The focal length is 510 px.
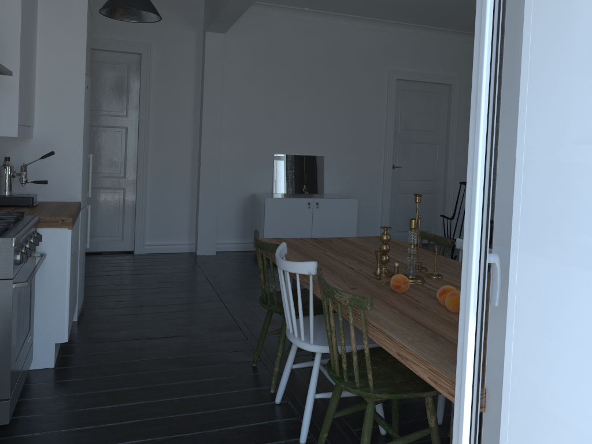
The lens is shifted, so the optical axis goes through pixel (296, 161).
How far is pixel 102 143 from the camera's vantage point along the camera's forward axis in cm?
589

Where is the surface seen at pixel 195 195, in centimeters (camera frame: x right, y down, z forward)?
(-123, 42, 623)

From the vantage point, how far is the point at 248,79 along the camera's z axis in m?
6.39

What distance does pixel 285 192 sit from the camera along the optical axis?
21.5ft

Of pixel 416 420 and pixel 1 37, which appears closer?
pixel 416 420

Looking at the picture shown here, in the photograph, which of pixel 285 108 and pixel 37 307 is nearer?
pixel 37 307

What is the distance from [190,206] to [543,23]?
511 inches

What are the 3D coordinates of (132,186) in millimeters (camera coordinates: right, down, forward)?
(-1932, 297, 6023)

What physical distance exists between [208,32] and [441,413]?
15.7 ft

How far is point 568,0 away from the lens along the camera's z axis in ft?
48.2

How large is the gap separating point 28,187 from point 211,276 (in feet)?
6.91

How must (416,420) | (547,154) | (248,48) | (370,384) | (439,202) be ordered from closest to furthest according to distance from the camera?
1. (370,384)
2. (416,420)
3. (248,48)
4. (439,202)
5. (547,154)

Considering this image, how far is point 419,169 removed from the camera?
7338 millimetres

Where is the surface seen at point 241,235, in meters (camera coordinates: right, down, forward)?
(-0.68, 0.93, 6.44)

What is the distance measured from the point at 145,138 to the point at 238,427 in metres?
4.14

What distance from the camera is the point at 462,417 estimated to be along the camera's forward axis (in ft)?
3.90

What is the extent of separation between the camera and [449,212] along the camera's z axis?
24.4ft

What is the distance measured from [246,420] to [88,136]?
8.03 feet

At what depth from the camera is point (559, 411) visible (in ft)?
43.6

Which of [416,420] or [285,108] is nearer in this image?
[416,420]

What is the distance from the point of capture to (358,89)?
272 inches

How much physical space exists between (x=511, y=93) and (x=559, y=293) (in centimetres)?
588

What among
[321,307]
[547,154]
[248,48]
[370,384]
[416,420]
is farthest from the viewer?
[547,154]
